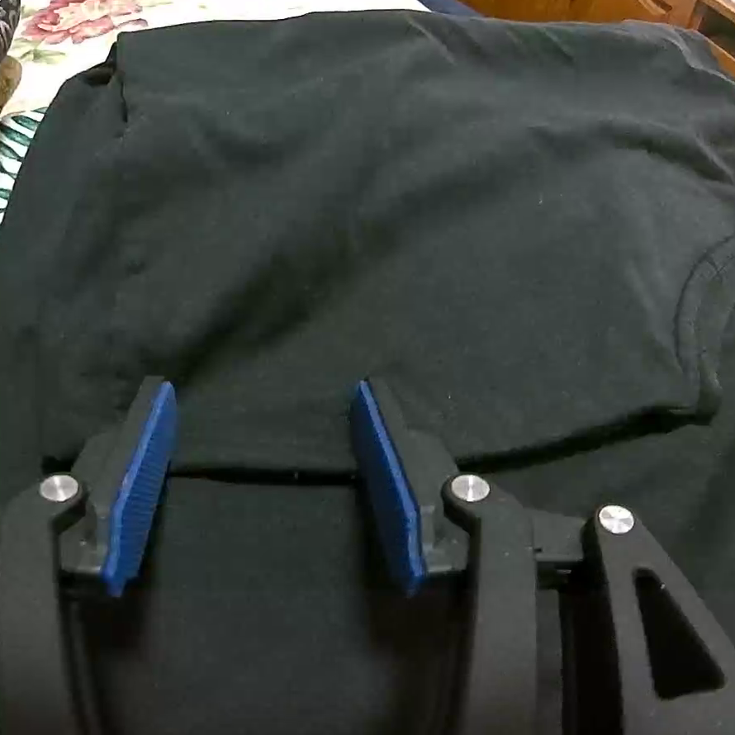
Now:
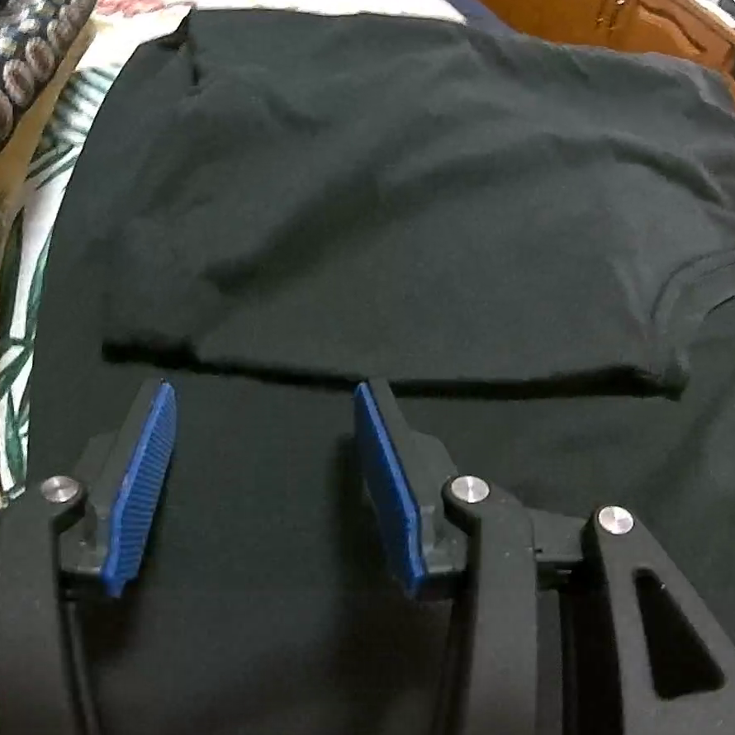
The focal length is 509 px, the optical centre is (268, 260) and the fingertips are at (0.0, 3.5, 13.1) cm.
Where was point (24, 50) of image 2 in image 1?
out of view
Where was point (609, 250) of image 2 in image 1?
[619, 254]
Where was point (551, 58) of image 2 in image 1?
[527, 40]
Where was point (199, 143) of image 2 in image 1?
[129, 194]
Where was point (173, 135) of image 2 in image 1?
[98, 188]
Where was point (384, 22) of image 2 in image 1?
[336, 21]
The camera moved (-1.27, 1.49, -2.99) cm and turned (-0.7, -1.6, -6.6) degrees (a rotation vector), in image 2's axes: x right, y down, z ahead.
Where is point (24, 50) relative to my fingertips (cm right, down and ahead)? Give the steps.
In image 1: out of view, so can't triangulate
Estimated depth ≈ 15.0 cm
Right of the camera ≈ -8.4 cm
Down from the camera ≈ -7.2 cm
Offset = (right, down, depth) - fingertips = (-8.4, -7.2, 15.0) - (0.0, 3.5, 13.1) = (-8.4, -10.7, 1.9) cm
Would closing now pinch that exact spot? no
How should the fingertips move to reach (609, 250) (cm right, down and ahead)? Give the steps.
In image 1: (619, 254)
Lens distortion: too large to triangulate
Estimated depth ≈ 17.5 cm
Right of the camera ≈ 14.1 cm
Down from the camera ≈ -0.4 cm
Offset = (right, down, depth) - fingertips = (14.1, -0.4, 17.5) - (0.0, 3.5, 13.1) = (14.1, -3.9, 4.4) cm
Would closing now pinch that exact spot? no
